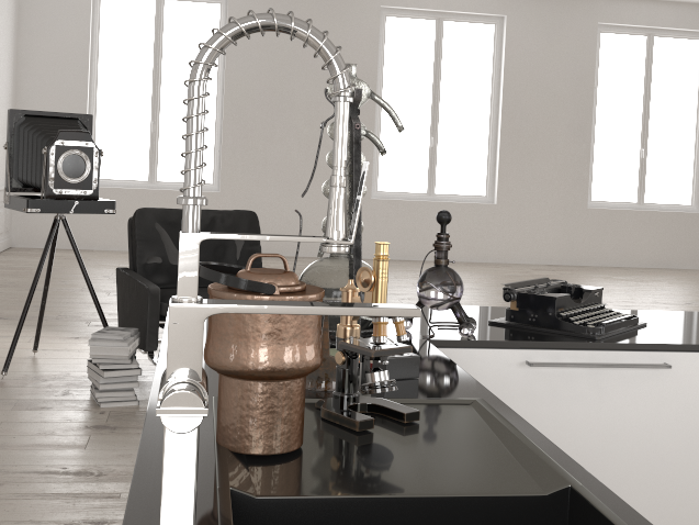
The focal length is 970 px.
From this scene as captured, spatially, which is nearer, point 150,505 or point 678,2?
point 150,505

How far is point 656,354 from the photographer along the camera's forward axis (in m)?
2.46

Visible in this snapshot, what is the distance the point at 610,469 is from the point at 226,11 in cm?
1128

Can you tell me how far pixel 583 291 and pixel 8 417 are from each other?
310 cm

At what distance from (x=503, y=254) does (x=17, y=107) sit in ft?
22.3

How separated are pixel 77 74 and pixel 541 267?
6.68 meters

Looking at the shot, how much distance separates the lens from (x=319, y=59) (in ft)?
42.4

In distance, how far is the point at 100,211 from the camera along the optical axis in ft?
18.5

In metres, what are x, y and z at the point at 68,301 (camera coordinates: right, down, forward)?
(-2.40, 0.33, 8.38)

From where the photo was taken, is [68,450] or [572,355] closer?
[572,355]

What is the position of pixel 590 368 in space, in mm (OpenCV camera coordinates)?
(604, 264, 2440)

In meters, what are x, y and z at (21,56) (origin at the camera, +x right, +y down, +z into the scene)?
(-4.20, -2.64, 12.35)

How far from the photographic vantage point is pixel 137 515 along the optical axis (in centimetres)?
115

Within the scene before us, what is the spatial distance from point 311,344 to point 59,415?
3747 millimetres

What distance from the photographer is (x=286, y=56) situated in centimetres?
1285

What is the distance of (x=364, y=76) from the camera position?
42.8 ft

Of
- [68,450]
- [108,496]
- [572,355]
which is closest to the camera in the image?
[572,355]

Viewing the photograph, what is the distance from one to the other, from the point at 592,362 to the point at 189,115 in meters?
1.68

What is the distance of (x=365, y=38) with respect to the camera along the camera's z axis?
12986 mm

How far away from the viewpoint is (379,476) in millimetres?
1349

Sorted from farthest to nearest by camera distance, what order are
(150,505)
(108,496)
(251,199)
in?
1. (251,199)
2. (108,496)
3. (150,505)

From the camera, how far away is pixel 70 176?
18.1 ft
